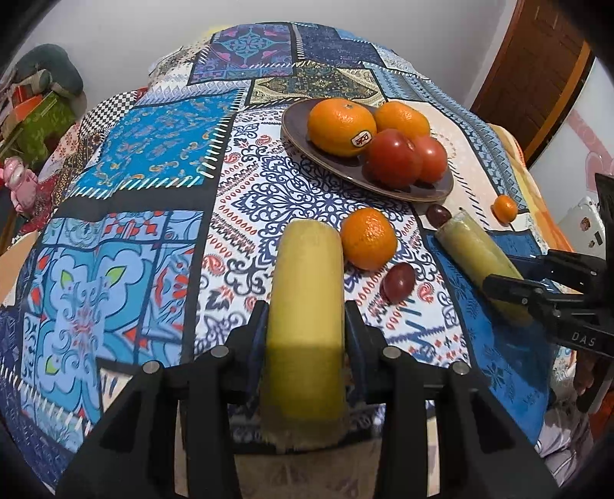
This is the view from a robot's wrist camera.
Camera distance of the grape near (x=399, y=282) (inches)? No need to be exact. Write numbers in words.
=> Five inches.
Tell me how far into the scene the spot at pixel (x=244, y=326) sits, measured from the camera. In inches, please. No need to be exact. Write numbers in words.
=> Four inches.
distance camera the patterned patchwork cloth near (x=154, y=152)
In inches, please. No need to be exact. Write numbers in words.
=> Eight inches.
Please determine whether the spot at pixel (x=353, y=442) is closer to the camera than the loose mandarin near (x=367, y=237).
=> Yep.
I'd like the distance from the camera to the spot at pixel (x=211, y=130). In inches, please. No need to be exact. Write numbers in words.
=> Eight inches.
The spot at pixel (x=304, y=124) — depth (inches)? No need to be exact. Write numbers in words.
=> Nine inches.
depth from camera for the spot at pixel (x=277, y=380)
In inches, please. No need to be exact. Write numbers in words.
=> Three inches.
Now find how far the grape near (x=399, y=282) is from the spot at pixel (x=277, y=380). In inches, please. No need to be exact. Write numbers in words.
=> Three inches.
